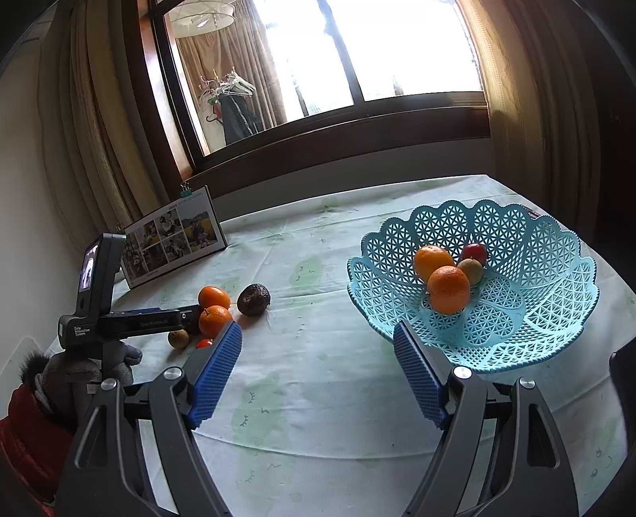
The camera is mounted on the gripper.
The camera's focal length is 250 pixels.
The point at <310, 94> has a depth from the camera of 181.8cm.
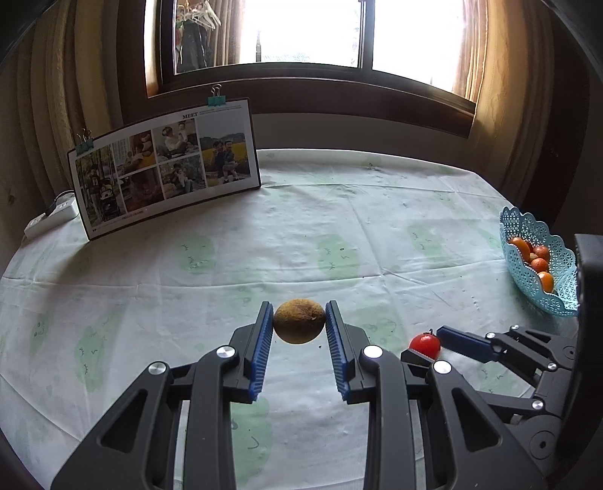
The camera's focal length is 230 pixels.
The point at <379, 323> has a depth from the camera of 18.3cm.
